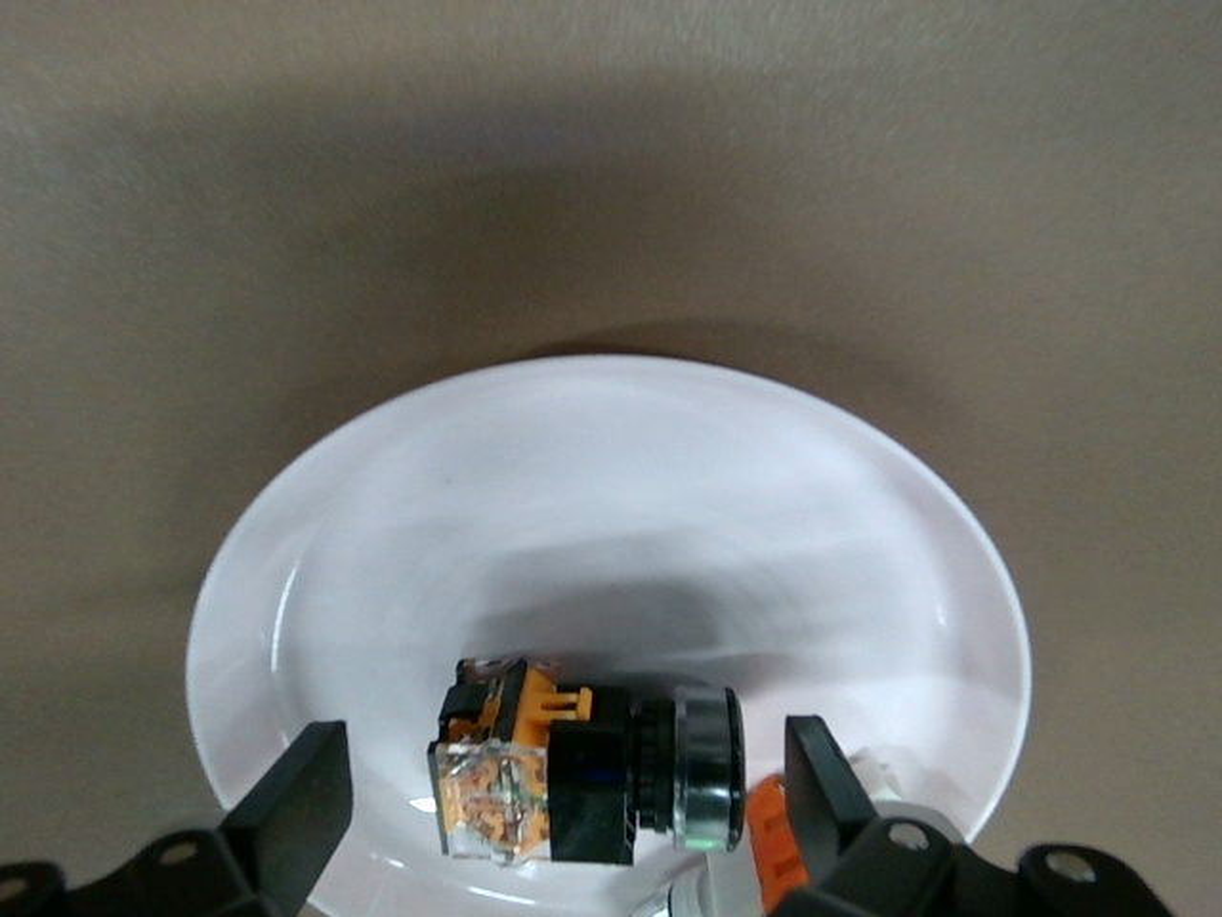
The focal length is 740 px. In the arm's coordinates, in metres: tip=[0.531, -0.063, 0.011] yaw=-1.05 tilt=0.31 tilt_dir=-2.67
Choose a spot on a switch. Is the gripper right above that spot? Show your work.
Switch: at (556, 765)
Going straight down, the gripper lands at: (566, 730)
Offset right in the image ~ -0.001 m
Offset up in the image ~ -0.003 m
Image right, in the arm's axes = (cos(yaw), sin(yaw)) = (cos(-1.05), sin(-1.05)) = (0.498, -0.867)
Image up, in the arm's axes = (-sin(yaw), cos(yaw)) = (0.867, 0.498)
Move = offset right * image right + offset up * image up = -0.001 * (0.498, -0.867) + (-0.003) * (0.867, 0.498) = (-0.003, -0.001) m
New position = tip + move = (0.531, -0.063) + (-0.003, -0.001) = (0.528, -0.064) m
Distance to move = sqrt((-0.003)**2 + (-0.001)**2) = 0.003 m
Lined up (within 0.02 m)? 0.003 < 0.02, so yes
